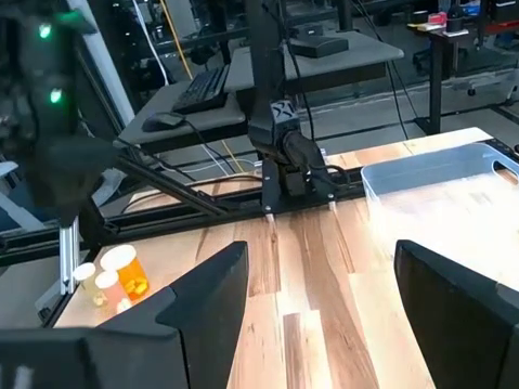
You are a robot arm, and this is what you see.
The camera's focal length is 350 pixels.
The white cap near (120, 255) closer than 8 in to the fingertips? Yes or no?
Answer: no
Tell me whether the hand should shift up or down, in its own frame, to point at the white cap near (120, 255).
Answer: down
